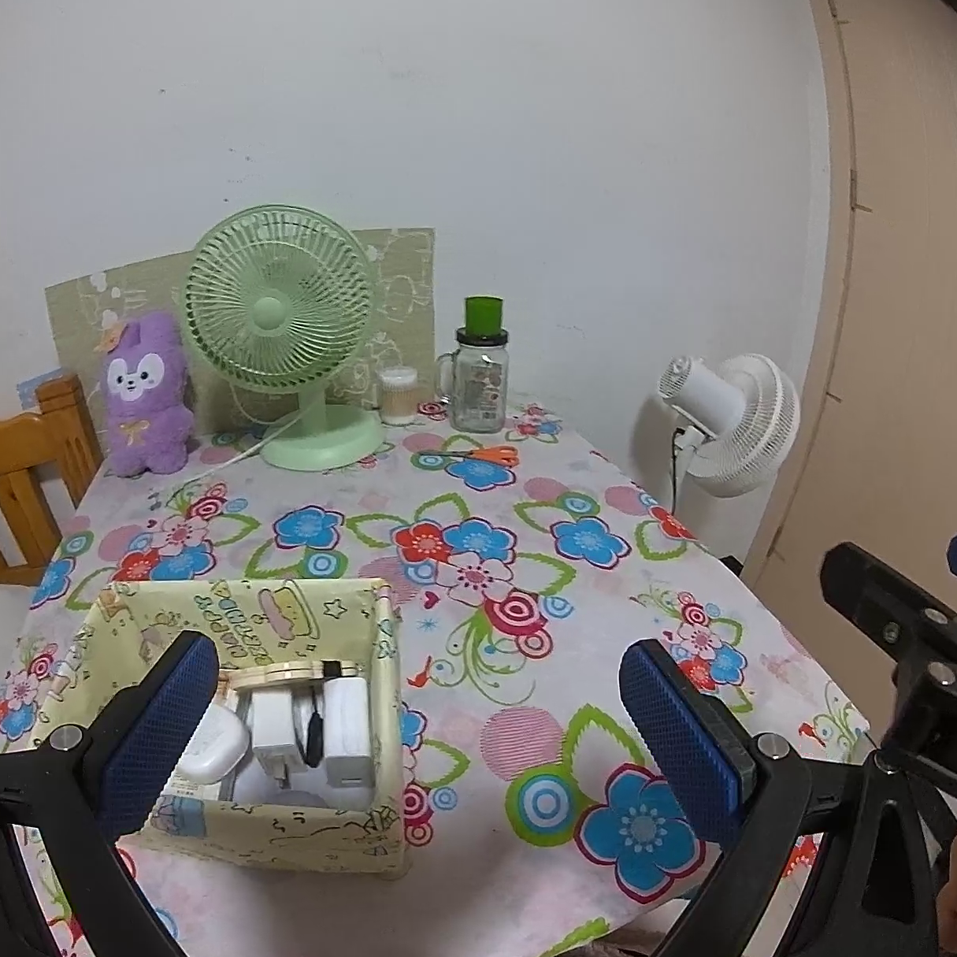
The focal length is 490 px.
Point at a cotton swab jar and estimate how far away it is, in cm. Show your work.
Pixel: (399, 396)
Edge pixels: (399, 366), (399, 424)
Span in the image = 424 - 366 = 58 px
True span ≈ 8.6 cm
Depth = focal length × true span / span in the image = 490 × 8.6 / 58 = 72.7 cm
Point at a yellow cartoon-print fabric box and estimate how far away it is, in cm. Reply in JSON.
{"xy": [285, 833], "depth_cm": 16.0}
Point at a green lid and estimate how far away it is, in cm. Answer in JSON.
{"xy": [484, 316], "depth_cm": 59.8}
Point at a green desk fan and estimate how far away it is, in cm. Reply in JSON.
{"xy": [285, 341], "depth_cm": 47.2}
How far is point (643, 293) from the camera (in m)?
0.78
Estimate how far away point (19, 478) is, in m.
0.60
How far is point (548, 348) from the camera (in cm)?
79.6
